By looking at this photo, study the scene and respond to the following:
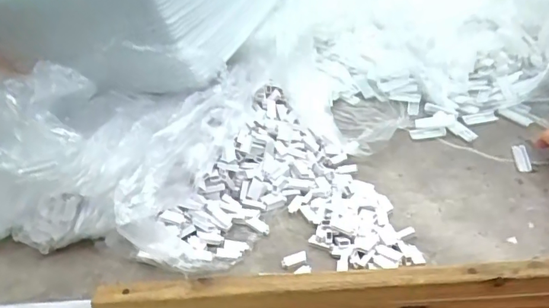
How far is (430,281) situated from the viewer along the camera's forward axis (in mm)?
400

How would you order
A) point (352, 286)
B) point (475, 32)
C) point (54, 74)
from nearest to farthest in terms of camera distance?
1. point (352, 286)
2. point (54, 74)
3. point (475, 32)

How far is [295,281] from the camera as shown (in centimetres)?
40.4

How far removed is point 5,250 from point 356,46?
1.596ft

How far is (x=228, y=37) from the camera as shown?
0.692m

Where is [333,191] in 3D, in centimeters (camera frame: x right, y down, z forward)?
(6.3, 3.9, 50.2)

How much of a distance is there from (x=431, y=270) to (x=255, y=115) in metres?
0.254

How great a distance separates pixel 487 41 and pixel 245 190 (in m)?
0.367

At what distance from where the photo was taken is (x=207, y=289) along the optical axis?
40.5 centimetres

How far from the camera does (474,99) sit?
60.0cm

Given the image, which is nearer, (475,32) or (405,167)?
(405,167)

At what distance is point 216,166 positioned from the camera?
0.496 metres

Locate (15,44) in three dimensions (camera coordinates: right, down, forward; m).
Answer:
(-0.356, -0.151, 0.650)

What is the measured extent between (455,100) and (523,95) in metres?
0.082

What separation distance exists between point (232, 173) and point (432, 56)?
291mm

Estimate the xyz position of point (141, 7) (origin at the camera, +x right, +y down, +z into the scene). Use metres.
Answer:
(-0.144, -0.159, 0.513)

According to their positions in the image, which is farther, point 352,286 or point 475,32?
point 475,32

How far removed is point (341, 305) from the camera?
41.5cm

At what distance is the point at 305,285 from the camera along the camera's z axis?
0.402m

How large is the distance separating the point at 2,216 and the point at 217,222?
0.213 meters

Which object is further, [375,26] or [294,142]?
[375,26]

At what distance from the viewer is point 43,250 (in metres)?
0.461

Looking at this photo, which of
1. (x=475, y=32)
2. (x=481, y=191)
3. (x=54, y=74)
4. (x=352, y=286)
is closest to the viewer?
(x=352, y=286)
